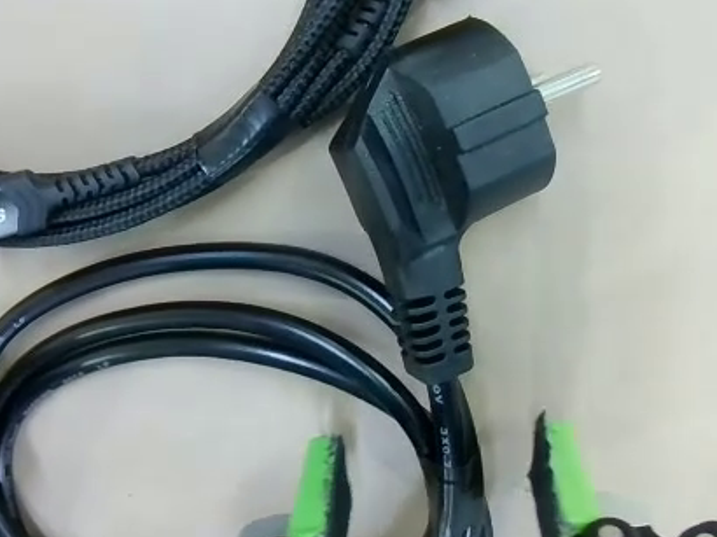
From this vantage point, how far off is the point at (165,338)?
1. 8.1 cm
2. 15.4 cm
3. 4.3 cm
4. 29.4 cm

2

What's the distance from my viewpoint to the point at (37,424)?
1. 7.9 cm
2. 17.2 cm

2

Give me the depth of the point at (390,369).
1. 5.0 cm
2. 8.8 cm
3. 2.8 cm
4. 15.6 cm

4

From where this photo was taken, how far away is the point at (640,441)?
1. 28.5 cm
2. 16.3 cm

2

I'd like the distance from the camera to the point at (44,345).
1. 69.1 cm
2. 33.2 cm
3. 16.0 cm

3

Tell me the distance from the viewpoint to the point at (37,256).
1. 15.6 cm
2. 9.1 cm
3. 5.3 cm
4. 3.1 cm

1

